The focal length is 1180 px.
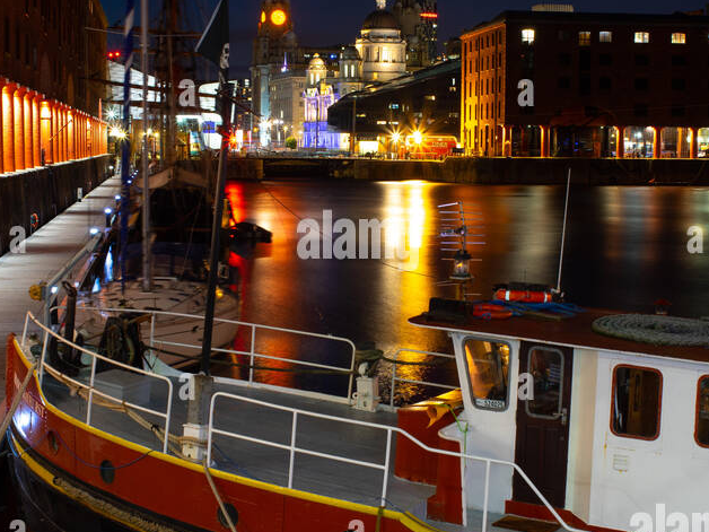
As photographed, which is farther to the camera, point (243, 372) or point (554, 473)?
point (243, 372)

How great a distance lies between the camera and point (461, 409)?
1141cm

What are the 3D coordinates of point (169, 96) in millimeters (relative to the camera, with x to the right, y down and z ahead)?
(-9403, -8619, 60555)

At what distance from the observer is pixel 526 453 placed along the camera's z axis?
1068 centimetres

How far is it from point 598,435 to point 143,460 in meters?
5.17

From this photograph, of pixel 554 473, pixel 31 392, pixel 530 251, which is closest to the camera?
pixel 554 473

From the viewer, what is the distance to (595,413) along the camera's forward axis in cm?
1027

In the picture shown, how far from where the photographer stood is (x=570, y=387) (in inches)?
408

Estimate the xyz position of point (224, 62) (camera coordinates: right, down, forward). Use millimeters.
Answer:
(-2082, -3243, 18992)

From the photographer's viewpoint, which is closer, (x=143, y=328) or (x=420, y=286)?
(x=143, y=328)

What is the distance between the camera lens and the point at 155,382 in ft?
53.2

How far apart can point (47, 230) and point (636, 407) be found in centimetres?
4648

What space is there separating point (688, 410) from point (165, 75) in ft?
198

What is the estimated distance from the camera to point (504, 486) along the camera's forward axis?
35.9 ft

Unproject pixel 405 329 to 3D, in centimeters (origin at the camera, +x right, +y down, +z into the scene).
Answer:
(171, 211, 3933)

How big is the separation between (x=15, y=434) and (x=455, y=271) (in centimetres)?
3524

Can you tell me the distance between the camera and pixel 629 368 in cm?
1002

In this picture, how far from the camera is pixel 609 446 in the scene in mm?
10241

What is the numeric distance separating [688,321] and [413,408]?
2.97 meters

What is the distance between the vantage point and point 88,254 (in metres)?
29.8

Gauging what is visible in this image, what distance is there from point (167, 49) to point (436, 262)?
17.5 m

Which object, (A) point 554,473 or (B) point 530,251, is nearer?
(A) point 554,473

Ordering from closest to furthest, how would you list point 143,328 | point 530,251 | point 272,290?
1. point 143,328
2. point 272,290
3. point 530,251
